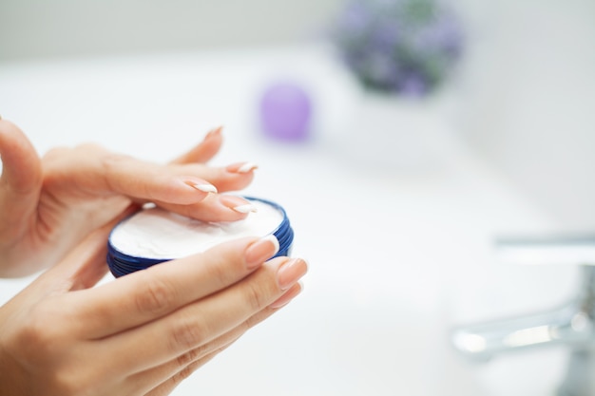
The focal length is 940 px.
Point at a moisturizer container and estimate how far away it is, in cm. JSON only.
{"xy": [187, 235], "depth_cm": 37.8}
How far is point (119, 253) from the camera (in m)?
0.364
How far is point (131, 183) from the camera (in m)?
0.404
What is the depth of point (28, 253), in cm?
45.3
